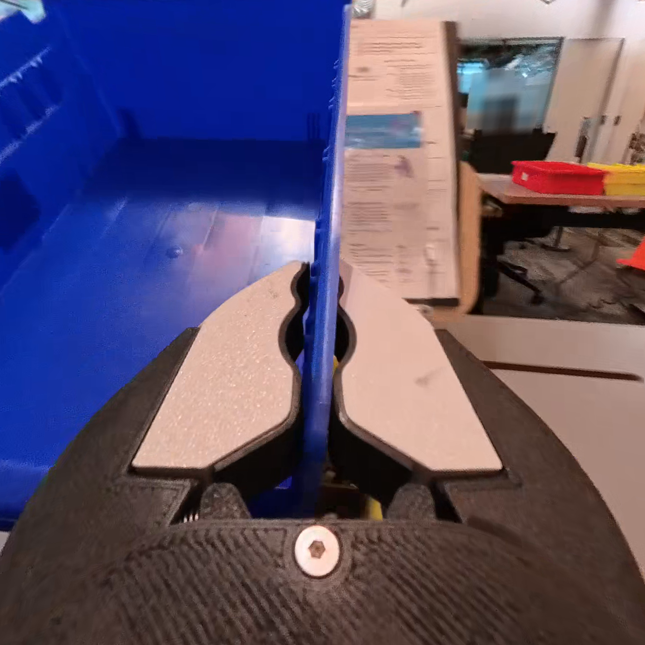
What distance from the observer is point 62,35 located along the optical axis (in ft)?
0.791

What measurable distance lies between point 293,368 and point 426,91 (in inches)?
22.87

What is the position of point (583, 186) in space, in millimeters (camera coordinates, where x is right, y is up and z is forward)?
(1149, 610, 1618)

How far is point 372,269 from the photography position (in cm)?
51.7

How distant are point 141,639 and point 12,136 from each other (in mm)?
280

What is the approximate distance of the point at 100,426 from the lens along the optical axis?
7.2 centimetres

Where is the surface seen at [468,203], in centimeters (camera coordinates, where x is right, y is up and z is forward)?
(20.6, 17.0, 51.8)

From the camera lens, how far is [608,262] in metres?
3.132

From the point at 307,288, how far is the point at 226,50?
0.764ft

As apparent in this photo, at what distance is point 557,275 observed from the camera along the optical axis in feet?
9.286

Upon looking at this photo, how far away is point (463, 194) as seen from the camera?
0.517 meters

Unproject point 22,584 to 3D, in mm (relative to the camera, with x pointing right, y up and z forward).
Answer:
(-40, -34, 53)

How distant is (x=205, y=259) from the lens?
230 mm

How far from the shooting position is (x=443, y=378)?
8.3 cm

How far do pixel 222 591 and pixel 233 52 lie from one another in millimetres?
308

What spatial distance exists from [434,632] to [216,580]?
26 millimetres

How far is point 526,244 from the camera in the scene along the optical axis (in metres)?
3.543

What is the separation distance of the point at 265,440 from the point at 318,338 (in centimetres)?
3.5
